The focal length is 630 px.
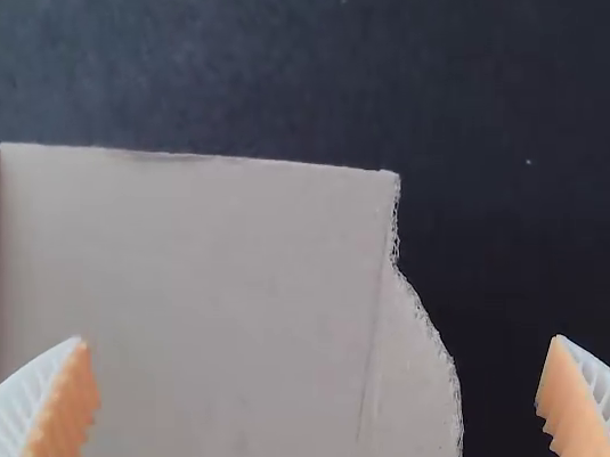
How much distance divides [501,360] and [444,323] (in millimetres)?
30

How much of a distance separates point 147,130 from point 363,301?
0.207 metres

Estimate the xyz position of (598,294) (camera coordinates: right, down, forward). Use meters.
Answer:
(0.121, 0.026, 0.233)

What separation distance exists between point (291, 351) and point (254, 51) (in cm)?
18.8

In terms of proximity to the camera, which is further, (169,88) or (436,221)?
(169,88)

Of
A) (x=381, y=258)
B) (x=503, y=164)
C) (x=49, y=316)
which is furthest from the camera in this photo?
(x=503, y=164)

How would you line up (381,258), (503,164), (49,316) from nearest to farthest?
(381,258)
(49,316)
(503,164)

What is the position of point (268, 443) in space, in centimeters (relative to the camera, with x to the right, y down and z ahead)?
(-1.1, 6.2, 17.4)

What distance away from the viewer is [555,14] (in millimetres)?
254

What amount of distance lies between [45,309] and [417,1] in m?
0.216

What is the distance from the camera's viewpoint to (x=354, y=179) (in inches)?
6.49

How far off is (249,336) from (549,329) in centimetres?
13.2

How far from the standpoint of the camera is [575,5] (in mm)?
250

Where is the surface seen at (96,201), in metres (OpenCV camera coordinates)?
(-0.070, -0.010, 0.202)

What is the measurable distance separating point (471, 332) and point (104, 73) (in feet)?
0.835

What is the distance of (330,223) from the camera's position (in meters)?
0.168

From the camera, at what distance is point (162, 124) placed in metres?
0.326

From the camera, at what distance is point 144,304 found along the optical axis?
7.57 inches

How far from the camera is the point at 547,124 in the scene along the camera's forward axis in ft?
0.821

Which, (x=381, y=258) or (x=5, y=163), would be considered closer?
(x=381, y=258)

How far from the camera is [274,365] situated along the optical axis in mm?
174

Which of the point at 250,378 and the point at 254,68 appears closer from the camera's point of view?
the point at 250,378

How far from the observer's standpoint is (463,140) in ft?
0.865
